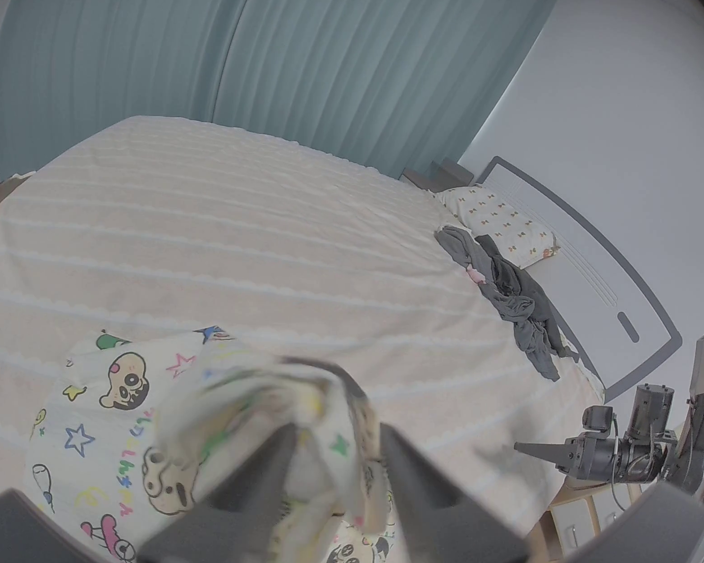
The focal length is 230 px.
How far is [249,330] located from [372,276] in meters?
0.26

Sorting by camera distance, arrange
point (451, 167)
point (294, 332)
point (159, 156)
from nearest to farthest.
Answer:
point (294, 332) < point (159, 156) < point (451, 167)

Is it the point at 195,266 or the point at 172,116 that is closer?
the point at 195,266

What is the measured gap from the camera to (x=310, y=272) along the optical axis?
1.248 feet

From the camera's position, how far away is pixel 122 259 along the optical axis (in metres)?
0.23

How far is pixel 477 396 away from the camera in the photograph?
0.34 m

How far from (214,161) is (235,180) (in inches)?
5.19

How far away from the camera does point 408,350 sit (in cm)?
34.3

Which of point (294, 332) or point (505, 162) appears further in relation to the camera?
point (505, 162)

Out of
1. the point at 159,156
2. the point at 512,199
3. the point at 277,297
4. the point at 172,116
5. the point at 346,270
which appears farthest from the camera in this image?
the point at 512,199

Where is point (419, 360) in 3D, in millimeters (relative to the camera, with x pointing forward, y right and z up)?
(339, 104, -119)

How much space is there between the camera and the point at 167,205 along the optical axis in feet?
1.15

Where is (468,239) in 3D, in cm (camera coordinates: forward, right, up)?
(74.0, 38.9, 14.4)

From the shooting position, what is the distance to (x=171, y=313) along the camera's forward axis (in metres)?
0.22

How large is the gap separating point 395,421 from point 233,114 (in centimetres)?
149.8

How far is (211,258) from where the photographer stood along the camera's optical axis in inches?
12.21

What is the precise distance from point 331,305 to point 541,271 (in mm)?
1229

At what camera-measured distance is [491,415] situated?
321mm

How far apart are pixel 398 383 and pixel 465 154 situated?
1.95m

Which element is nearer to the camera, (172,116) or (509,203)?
(172,116)

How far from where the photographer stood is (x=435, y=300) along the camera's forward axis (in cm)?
48.6

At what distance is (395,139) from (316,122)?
54.1cm

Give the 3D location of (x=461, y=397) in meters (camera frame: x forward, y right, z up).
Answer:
(0.320, 0.173, -0.176)
